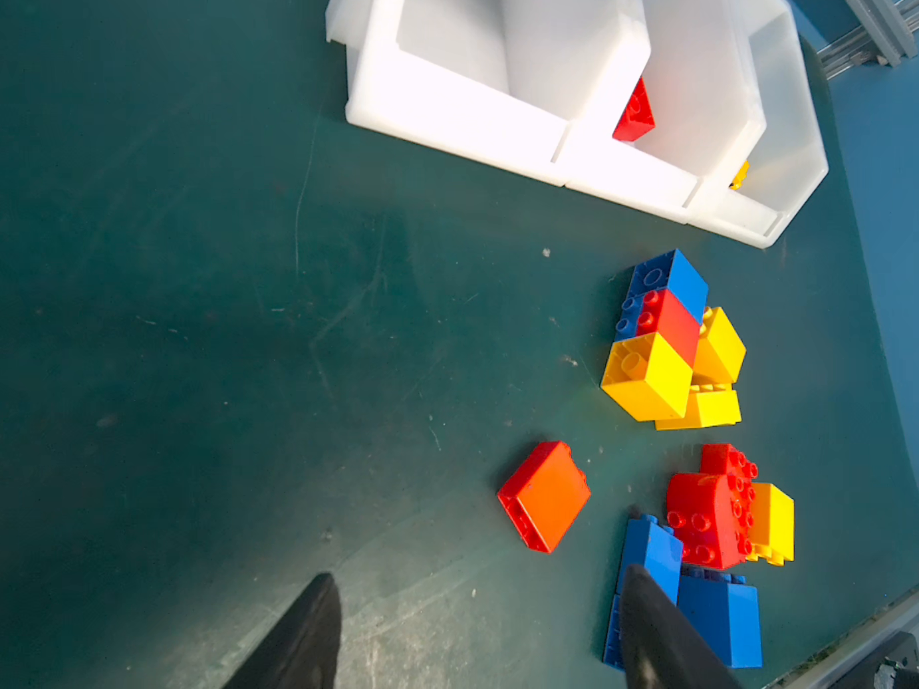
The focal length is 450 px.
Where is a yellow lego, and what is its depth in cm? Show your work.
Pixel: (649, 374)
Edges: (639, 420), (656, 333)
Span in pixels = sqrt((656 - 639)^2 + (420 - 333)^2) = 89 px
True span: about 5.2 cm
Depth = focal length * true span / span in pixels = 450 * 5.2 / 89 = 26.3 cm
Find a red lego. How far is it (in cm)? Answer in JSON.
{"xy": [636, 125], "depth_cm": 30.0}
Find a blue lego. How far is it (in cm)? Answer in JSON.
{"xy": [715, 596], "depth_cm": 25.2}
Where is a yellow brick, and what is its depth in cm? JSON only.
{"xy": [711, 399], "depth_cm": 27.2}
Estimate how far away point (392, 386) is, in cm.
18.8
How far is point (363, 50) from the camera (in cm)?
16.0
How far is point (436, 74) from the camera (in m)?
0.176
